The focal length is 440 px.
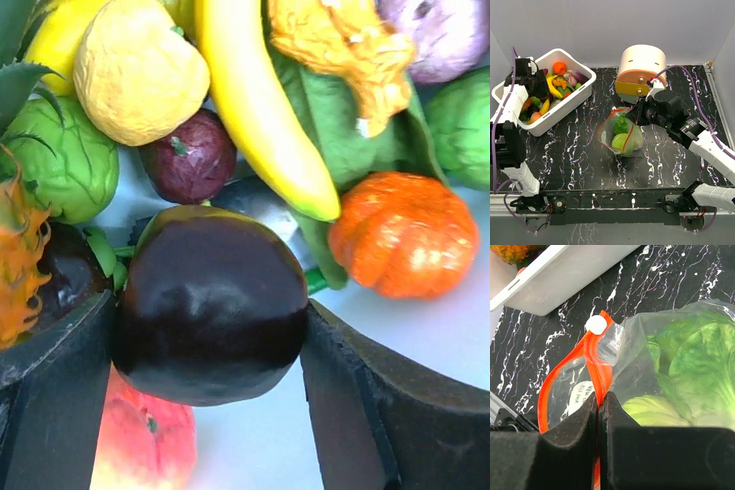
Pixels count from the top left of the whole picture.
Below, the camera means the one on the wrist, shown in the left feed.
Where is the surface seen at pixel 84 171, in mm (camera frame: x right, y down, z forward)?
(-80, -37, 216)

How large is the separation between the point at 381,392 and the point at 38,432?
62 mm

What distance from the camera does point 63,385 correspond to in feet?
0.304

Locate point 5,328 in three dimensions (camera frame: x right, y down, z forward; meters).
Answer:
(-0.090, 0.031, 0.159)

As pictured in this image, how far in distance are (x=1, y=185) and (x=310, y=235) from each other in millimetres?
171

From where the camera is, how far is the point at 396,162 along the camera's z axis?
0.274 metres

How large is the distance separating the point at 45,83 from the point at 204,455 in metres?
0.214

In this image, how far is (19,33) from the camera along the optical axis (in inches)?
6.45

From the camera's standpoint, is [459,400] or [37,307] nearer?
[459,400]

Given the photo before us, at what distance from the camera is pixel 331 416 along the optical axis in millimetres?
105

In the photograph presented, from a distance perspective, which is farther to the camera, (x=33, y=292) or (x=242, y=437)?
(x=242, y=437)

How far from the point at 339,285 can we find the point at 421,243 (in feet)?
0.273

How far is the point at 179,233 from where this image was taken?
0.121 metres

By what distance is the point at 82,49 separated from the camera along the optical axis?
0.180 metres

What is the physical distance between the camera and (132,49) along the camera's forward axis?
0.568 ft

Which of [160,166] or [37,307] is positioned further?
[160,166]

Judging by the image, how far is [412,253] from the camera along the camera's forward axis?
224 mm
